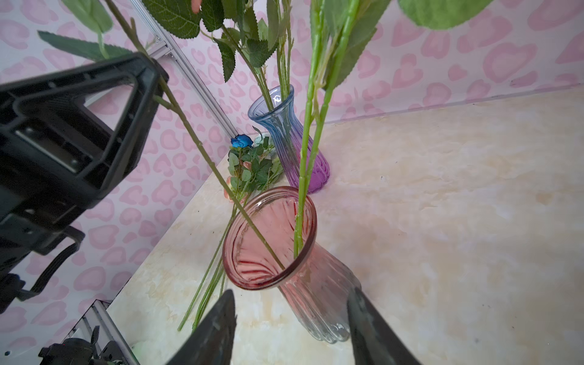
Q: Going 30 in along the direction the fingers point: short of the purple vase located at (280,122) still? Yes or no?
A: no
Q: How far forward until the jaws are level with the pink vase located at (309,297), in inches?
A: 3.2 in more.
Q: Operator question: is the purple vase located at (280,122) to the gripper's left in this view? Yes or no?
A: yes
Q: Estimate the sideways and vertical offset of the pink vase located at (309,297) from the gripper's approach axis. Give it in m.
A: Shift 0.022 m right and 0.112 m down.
